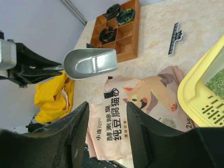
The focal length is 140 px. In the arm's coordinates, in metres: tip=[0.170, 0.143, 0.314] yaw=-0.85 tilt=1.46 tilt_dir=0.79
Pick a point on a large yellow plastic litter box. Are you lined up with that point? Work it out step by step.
Large yellow plastic litter box: at (196, 94)
Going straight down, the gripper lands at: (171, 143)
Offset right in the image ≈ 0.091 m
Offset up in the image ≈ 0.077 m
Image right, in the arm's axes = (cos(yaw), sin(yaw)) = (cos(-0.85), sin(-0.85)) = (0.660, -0.751)
Image up, in the arm's axes = (-sin(yaw), cos(yaw)) = (0.751, 0.660)
Move = offset right × image right + offset up × image up = 0.091 × (0.660, -0.751) + 0.077 × (0.751, 0.660) = (0.118, -0.018) m
New position = tip + move = (0.170, 0.143) + (0.118, -0.018) = (0.288, 0.125) m
Distance to move = √(0.118² + (-0.018)²) = 0.119 m
Lined up (within 0.02 m)? 0.119 ≥ 0.02, so no
